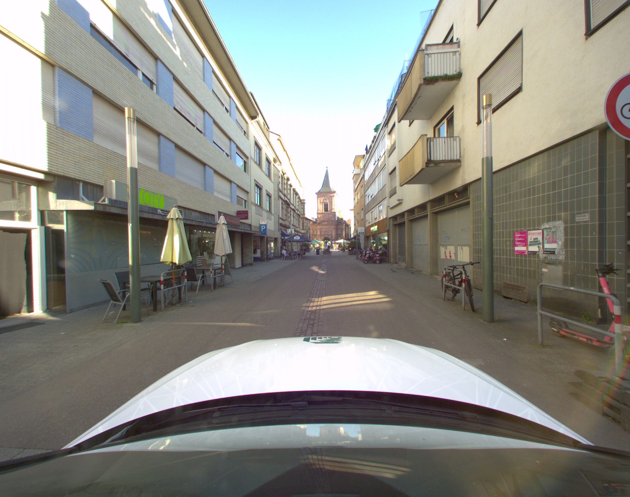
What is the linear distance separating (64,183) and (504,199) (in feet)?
37.7

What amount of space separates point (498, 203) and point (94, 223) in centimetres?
1135

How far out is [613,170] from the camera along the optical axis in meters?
4.28

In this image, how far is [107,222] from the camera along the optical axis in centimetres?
667

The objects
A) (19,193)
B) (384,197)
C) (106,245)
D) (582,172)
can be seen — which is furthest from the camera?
(384,197)

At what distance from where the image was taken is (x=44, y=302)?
5.54 m

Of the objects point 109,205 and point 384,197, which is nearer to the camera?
point 109,205

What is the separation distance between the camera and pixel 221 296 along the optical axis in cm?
745

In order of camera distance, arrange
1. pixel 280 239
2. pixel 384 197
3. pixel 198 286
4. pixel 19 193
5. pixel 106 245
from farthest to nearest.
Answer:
pixel 280 239, pixel 384 197, pixel 198 286, pixel 106 245, pixel 19 193

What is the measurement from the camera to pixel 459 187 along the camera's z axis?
9.13 metres

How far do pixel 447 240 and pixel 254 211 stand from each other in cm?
1541

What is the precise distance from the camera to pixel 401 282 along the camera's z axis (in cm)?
990

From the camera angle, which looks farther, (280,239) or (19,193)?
(280,239)

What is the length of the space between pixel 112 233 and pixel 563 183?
448 inches

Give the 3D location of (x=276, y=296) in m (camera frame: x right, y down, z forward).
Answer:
(-1.34, 1.52, 7.29)

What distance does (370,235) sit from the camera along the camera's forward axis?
30.8 m

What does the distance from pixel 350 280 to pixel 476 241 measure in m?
4.99

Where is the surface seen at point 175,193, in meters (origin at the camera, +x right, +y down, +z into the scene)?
(-5.92, -2.18, 9.72)

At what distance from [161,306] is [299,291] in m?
3.95

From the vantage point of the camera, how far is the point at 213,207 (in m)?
12.9

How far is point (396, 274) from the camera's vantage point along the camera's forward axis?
12.3 meters

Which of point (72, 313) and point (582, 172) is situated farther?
point (72, 313)

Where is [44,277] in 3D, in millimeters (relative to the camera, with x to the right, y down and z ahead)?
(-6482, 720, 5558)
